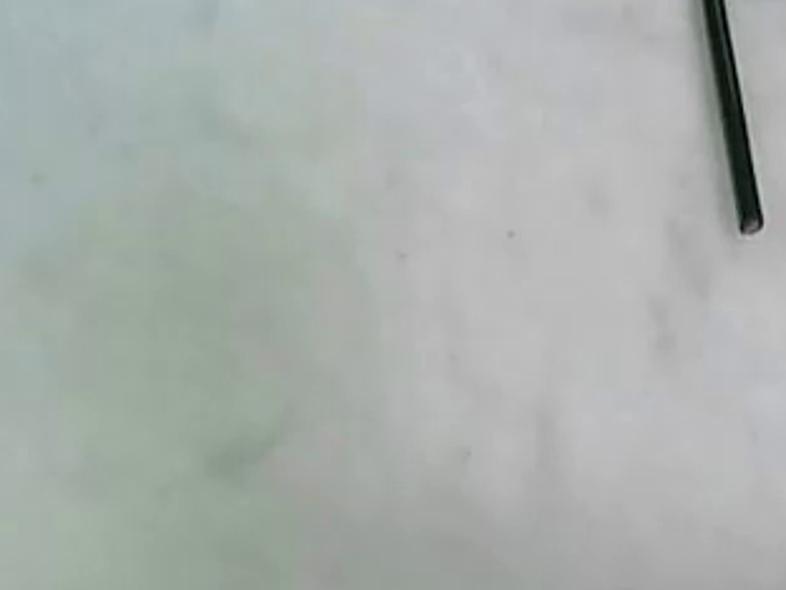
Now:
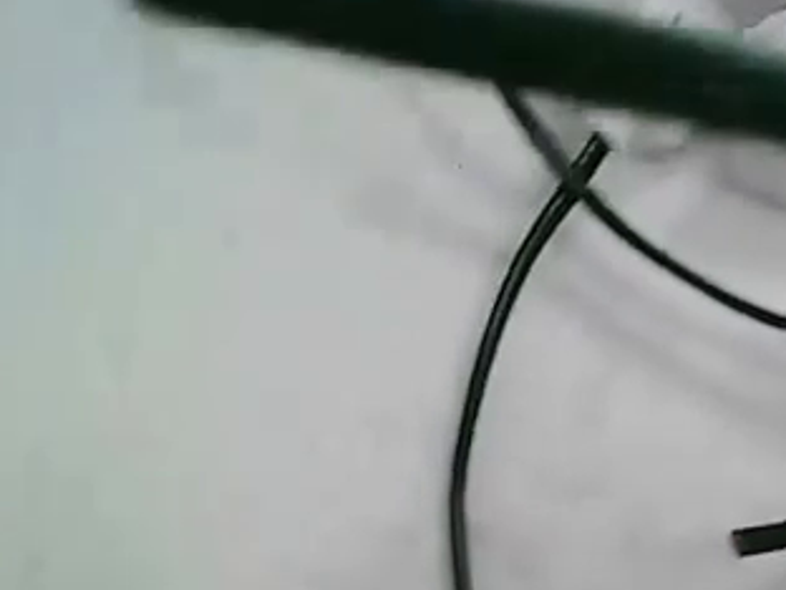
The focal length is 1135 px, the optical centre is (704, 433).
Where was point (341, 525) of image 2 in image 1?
out of view
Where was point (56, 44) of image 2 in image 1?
out of view
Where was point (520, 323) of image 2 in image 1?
out of view
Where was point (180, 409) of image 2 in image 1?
out of view
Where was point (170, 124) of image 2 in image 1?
out of view
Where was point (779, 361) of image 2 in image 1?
out of view
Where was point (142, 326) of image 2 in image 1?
out of view
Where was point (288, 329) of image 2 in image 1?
out of view
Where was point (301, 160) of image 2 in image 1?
out of view
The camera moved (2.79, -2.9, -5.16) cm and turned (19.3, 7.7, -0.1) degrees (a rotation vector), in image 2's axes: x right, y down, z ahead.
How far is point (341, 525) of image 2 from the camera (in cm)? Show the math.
Match in image 1: out of view, so can't triangulate
Depth ≈ 23.7 cm
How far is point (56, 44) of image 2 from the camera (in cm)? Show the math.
Match in image 1: out of view, so can't triangulate
Depth ≈ 30.5 cm
